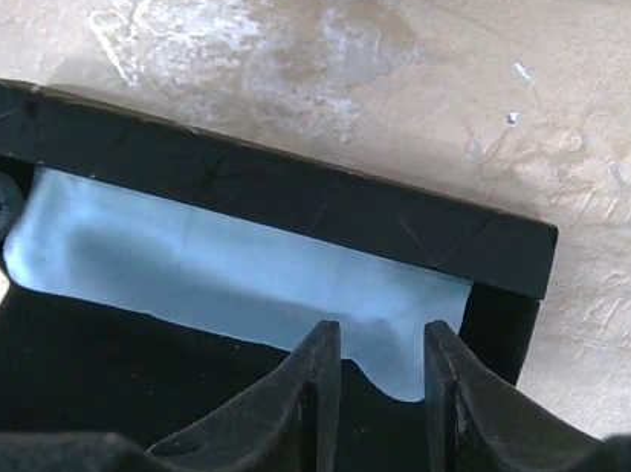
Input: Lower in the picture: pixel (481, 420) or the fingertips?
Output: Pixel (481, 420) is lower in the picture.
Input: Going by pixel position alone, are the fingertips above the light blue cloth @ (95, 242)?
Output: No.
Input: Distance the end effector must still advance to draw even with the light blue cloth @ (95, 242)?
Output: Roughly 3.9 centimetres.
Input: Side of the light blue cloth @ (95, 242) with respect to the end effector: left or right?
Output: Easy: left.
